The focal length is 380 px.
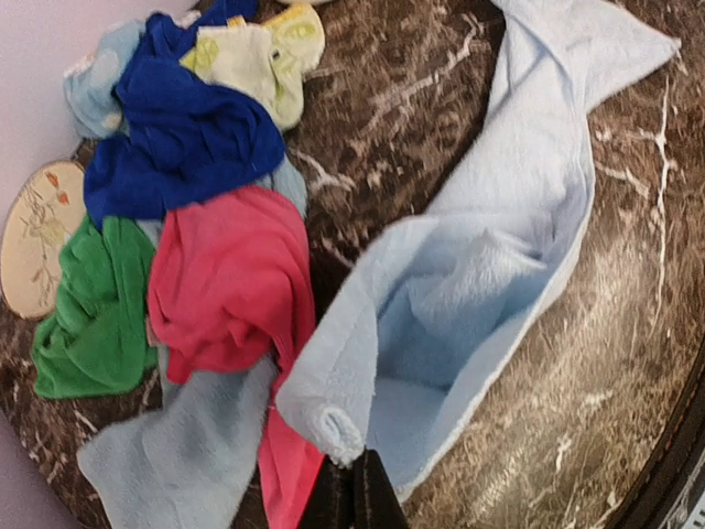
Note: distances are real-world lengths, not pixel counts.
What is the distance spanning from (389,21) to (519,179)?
0.23 meters

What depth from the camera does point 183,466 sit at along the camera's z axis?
248 mm

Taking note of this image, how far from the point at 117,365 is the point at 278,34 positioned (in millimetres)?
362

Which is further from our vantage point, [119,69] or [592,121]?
[119,69]

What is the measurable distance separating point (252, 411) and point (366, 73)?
1.027 feet

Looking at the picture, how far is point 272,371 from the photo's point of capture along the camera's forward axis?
0.24m

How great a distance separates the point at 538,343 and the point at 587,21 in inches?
13.49

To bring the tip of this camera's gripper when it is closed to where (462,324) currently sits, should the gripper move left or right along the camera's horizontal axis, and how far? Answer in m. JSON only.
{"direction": "right", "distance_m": 0.072}

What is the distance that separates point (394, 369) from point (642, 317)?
0.21 meters

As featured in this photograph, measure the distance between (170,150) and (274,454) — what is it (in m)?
0.27

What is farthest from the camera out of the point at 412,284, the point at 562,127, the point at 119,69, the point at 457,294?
the point at 119,69

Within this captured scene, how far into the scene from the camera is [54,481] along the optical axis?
1.004 feet

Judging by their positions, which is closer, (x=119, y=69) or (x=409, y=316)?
(x=409, y=316)

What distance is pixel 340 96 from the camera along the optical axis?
1.091 feet

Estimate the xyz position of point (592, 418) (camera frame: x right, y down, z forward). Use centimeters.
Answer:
(19.3, 11.8, 23.2)

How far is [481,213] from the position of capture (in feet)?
0.86

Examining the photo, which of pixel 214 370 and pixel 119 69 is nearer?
pixel 214 370

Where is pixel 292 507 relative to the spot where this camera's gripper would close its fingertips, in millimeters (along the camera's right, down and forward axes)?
(-39, 119, 138)

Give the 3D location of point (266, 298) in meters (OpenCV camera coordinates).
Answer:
(-0.047, 0.020, 0.230)

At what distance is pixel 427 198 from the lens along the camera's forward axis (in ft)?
0.97

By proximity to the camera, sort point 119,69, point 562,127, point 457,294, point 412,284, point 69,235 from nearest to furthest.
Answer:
1. point 457,294
2. point 412,284
3. point 562,127
4. point 119,69
5. point 69,235

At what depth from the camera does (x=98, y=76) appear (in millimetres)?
308

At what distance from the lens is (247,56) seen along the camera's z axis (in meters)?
0.32

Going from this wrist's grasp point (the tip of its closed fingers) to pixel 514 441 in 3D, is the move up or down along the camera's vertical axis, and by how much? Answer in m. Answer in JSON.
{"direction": "down", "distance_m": 0.077}

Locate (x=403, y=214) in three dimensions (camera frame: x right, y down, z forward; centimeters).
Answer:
(4.8, -4.1, 29.6)

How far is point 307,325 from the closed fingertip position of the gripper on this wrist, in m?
0.15

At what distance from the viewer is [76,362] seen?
10.38 inches
